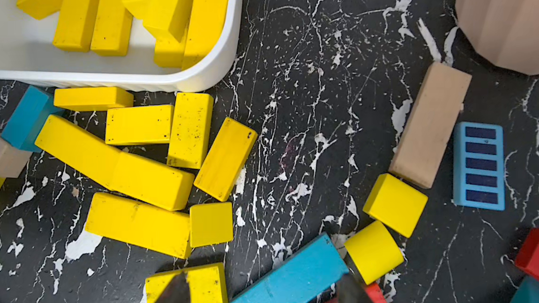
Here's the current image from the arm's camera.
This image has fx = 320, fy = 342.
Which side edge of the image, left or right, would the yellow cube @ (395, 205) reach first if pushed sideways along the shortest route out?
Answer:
Right
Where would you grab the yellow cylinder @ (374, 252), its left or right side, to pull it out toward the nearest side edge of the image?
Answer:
Right
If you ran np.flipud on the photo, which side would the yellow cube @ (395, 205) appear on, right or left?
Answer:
Right
